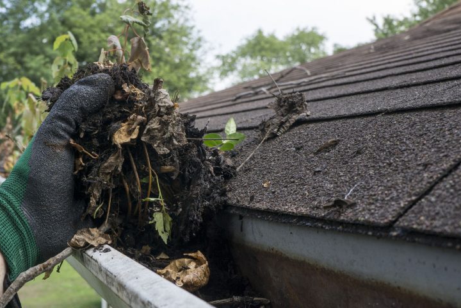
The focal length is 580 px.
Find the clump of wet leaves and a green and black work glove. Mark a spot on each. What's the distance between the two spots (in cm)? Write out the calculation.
Clump of wet leaves: pixel (146, 166), depth ~ 53.1 cm
Green and black work glove: pixel (40, 185), depth ~ 52.5 cm
Difference across the image ~ 9.7 cm
Depth difference = 53.1 - 52.5 = 0.6 cm
Distance = sqrt(difference across the image**2 + depth difference**2) = sqrt(9.7**2 + 0.6**2) = 9.7 cm
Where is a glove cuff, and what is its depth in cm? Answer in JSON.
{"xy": [4, 226], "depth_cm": 51.8}
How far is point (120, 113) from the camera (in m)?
0.537
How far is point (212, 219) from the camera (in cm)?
54.0
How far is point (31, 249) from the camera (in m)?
0.525
